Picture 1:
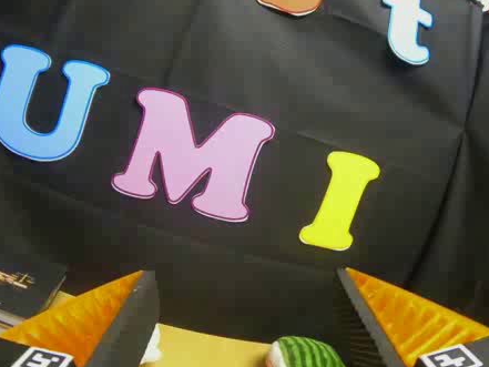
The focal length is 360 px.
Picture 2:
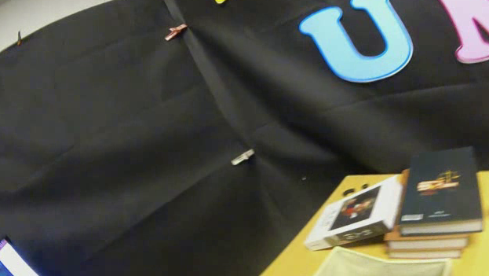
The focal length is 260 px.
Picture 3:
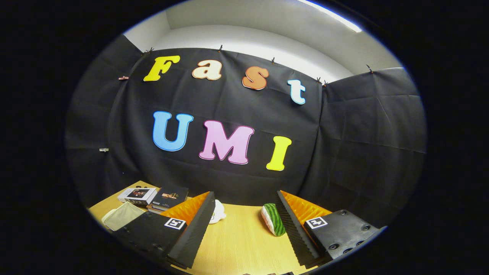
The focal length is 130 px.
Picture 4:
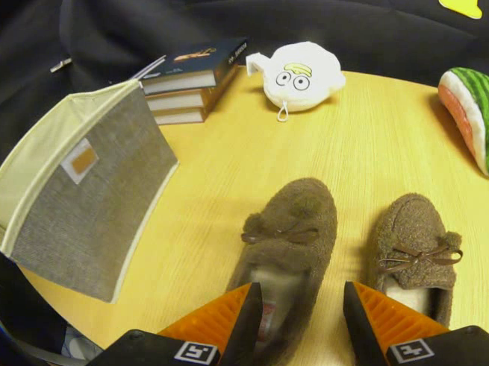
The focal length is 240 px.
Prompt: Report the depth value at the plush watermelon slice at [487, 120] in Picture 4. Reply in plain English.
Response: It's 221 mm away.

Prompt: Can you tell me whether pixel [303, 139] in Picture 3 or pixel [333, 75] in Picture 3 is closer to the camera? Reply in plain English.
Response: Closer: pixel [303, 139] in Picture 3

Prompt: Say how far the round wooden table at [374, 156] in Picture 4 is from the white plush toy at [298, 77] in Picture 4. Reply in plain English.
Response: 208 mm

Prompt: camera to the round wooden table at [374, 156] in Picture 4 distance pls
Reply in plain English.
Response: Maybe 331 mm.

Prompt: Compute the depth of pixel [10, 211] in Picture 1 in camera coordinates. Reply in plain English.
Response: About 843 mm from the camera.

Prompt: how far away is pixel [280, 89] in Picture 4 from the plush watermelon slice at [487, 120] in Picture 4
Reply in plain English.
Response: I get 356 mm.

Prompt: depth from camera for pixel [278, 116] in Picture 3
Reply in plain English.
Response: About 991 mm.

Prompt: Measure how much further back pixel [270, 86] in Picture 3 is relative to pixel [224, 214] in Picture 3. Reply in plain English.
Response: I'd say 415 mm.

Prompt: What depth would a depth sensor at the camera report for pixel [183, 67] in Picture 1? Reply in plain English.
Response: I'd estimate 897 mm.

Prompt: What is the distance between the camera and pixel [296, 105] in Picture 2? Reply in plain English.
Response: Pixel [296, 105] in Picture 2 sits about 922 mm away.

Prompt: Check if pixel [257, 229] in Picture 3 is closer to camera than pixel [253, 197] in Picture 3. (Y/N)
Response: Y

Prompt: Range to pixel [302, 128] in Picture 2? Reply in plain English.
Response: About 957 mm.

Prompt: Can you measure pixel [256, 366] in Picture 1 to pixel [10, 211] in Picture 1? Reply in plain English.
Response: My estimate is 756 mm.

